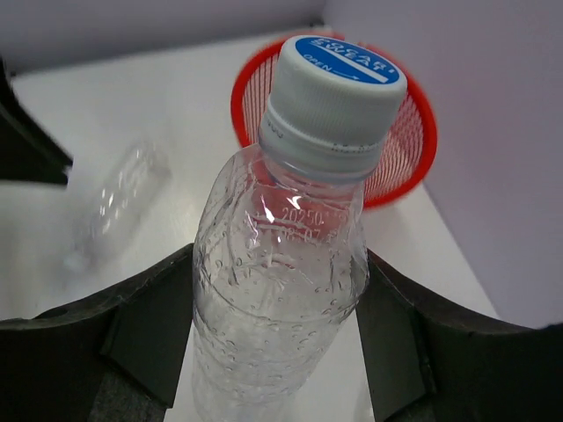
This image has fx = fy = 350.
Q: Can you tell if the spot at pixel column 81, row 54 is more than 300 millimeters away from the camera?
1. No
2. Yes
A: 2
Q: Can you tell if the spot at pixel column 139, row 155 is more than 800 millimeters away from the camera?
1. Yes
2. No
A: 2
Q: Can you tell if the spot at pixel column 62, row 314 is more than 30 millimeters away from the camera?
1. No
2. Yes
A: 2
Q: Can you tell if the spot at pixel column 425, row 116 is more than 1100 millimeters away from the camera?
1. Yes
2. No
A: 2
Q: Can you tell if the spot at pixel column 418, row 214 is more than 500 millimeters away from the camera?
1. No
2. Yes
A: 2
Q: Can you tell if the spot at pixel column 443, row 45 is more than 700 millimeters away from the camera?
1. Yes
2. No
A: 2
